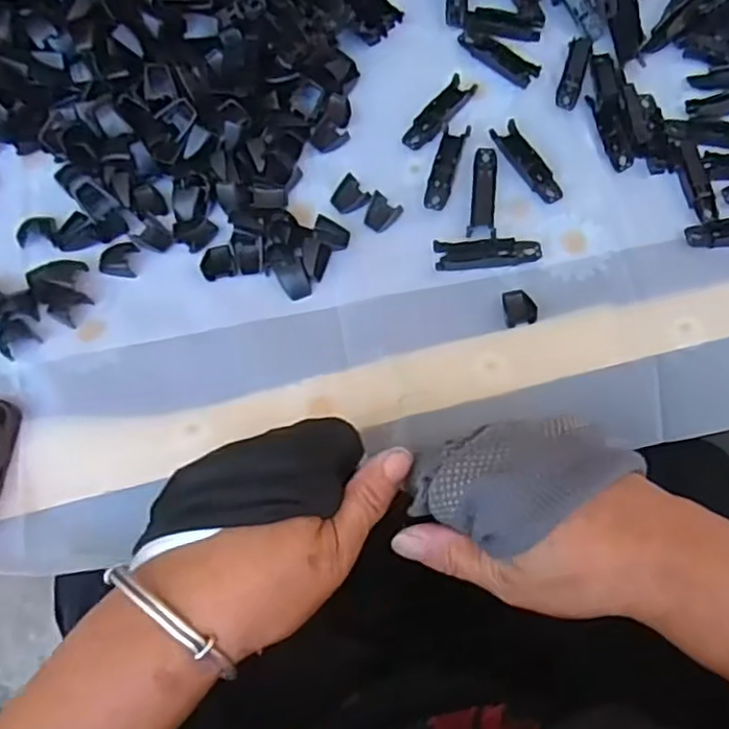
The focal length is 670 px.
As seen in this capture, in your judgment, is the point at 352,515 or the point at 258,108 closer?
the point at 352,515

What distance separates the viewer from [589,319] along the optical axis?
391 mm

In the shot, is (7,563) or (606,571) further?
(7,563)

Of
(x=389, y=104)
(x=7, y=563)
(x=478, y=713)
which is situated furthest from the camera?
(x=389, y=104)

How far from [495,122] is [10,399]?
334 millimetres

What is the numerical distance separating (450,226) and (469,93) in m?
0.104

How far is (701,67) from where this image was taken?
1.461 feet

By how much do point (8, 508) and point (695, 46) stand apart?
0.517 meters

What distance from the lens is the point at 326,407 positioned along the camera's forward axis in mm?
383

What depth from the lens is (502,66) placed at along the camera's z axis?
1.507 ft

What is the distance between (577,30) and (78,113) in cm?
33.5

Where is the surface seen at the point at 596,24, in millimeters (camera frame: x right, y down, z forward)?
(166, -241, 465)

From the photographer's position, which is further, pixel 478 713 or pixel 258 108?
pixel 258 108

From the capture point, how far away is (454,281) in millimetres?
405

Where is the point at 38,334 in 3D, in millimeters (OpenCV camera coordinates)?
(-182, -17, 419)

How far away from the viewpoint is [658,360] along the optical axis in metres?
0.381

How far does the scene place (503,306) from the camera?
1.292 feet

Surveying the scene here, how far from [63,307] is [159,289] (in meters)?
0.054

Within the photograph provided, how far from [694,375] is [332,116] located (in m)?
0.283

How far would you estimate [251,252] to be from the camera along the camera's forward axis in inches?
16.79

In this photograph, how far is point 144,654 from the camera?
0.836ft

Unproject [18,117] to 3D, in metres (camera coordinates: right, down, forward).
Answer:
(-0.213, -0.155, 0.468)

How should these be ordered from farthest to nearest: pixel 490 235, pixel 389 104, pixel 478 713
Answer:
pixel 389 104 > pixel 490 235 > pixel 478 713
